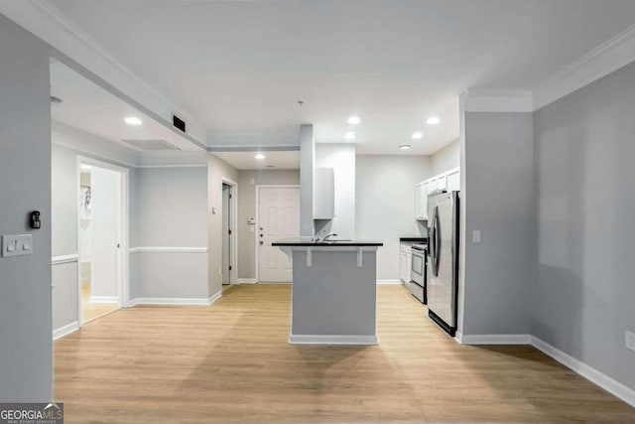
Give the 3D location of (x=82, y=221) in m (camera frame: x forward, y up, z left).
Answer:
(6.57, -0.22, 5.09)

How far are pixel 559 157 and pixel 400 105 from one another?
165 cm

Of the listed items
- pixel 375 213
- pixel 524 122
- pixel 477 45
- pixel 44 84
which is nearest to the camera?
pixel 44 84

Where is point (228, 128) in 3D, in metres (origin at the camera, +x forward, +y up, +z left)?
(4.50, 1.24, 1.32)

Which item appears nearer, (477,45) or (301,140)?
(477,45)

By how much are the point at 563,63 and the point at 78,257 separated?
559 centimetres

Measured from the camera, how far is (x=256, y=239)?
6383mm

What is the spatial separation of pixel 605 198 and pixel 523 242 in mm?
908

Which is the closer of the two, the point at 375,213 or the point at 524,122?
the point at 524,122

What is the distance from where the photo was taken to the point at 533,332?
125 inches

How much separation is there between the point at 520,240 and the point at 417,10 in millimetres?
2527

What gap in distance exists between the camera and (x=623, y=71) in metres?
2.28

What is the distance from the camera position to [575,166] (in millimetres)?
2684

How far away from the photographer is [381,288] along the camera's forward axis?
5793mm

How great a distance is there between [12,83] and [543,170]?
4.23m

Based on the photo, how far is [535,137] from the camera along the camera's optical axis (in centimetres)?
318

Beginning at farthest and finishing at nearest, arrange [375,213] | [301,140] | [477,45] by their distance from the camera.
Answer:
1. [375,213]
2. [301,140]
3. [477,45]

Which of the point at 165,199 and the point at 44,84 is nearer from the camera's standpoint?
the point at 44,84

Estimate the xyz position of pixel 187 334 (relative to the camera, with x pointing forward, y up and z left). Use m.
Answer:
(3.57, -1.44, 1.54)

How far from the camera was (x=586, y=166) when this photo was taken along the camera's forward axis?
258 cm

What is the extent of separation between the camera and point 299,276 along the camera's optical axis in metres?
3.33

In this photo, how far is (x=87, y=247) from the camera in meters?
6.95

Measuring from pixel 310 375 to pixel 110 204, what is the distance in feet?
13.7
